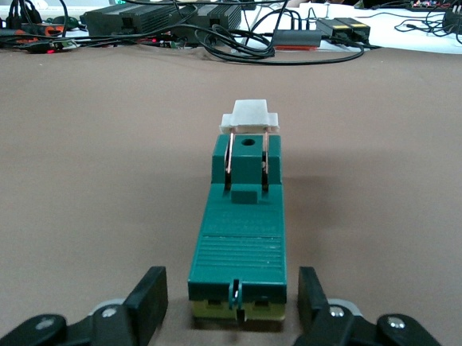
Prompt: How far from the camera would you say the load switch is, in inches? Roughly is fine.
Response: The range from the camera to the load switch is 6 in.

